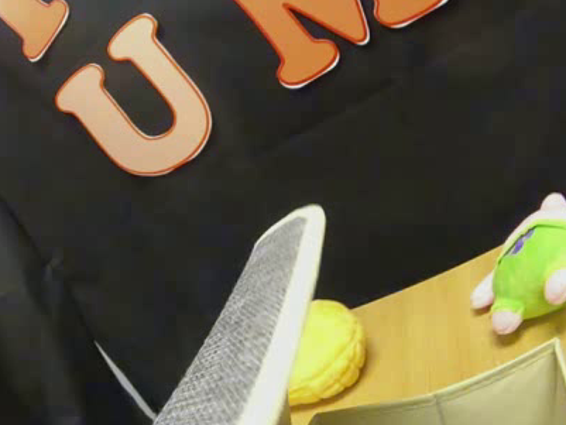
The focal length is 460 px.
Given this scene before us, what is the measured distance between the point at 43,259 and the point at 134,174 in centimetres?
36.3

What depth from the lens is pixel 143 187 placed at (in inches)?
34.99

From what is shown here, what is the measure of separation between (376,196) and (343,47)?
0.895ft

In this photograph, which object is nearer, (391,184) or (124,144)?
(391,184)

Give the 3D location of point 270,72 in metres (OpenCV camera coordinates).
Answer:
(-0.004, -0.259, 0.745)

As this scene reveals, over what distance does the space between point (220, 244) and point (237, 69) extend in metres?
0.374

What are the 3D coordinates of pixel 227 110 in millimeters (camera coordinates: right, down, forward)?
(-87, -199, 788)

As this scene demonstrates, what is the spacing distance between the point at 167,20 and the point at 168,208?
0.411m

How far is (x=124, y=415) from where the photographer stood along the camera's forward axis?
3.183 feet

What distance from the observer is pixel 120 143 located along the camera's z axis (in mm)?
865

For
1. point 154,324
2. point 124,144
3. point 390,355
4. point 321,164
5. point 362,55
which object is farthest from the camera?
point 154,324

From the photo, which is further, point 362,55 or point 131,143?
point 131,143

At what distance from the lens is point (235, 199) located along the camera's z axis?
2.788 feet

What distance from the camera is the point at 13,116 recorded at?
0.906 m

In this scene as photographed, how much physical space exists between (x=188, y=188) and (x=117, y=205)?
0.579 feet

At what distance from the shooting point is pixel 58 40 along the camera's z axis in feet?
2.656

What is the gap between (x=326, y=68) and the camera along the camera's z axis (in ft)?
2.360

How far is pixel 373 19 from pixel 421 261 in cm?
44.5

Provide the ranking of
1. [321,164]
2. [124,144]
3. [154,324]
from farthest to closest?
[154,324] → [124,144] → [321,164]

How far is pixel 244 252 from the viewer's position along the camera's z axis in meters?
0.883

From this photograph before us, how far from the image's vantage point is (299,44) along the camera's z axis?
713 millimetres

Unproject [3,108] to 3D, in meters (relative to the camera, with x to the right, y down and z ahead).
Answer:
(-0.625, -0.295, 0.908)

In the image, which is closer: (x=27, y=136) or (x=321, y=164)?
(x=321, y=164)
